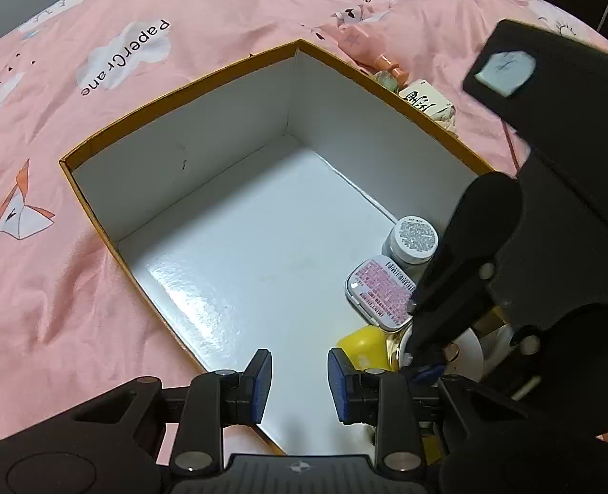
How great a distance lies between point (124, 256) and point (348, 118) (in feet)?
0.733

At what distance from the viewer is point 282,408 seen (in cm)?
23.1

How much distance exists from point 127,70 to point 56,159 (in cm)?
17.9

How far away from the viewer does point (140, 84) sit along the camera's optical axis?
0.416 meters

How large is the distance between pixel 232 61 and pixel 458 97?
11.99 inches

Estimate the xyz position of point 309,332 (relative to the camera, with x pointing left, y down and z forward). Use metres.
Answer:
(-0.004, 0.064, 0.261)

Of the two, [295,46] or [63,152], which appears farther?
[63,152]

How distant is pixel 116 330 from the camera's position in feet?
0.808

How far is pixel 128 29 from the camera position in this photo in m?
0.433

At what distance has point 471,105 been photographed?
38.2 cm

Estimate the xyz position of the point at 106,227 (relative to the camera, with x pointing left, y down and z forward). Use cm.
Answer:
(15.8, -1.8, 25.4)

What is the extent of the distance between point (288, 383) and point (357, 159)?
19.9 centimetres

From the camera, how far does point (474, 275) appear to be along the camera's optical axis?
0.123 metres

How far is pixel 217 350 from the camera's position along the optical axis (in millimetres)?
249

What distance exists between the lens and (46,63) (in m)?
0.419

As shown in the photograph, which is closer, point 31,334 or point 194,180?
point 31,334

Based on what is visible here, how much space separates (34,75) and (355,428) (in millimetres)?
666

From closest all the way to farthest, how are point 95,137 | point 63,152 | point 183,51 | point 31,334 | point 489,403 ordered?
point 489,403 < point 95,137 < point 31,334 < point 63,152 < point 183,51

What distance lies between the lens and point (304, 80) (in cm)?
29.2

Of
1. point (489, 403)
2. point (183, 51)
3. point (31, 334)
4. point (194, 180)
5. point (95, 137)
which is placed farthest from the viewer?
point (183, 51)

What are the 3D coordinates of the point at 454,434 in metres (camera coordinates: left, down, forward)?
(-0.035, 0.042, 0.068)

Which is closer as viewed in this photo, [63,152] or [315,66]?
[315,66]

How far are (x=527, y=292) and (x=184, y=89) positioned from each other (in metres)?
0.237
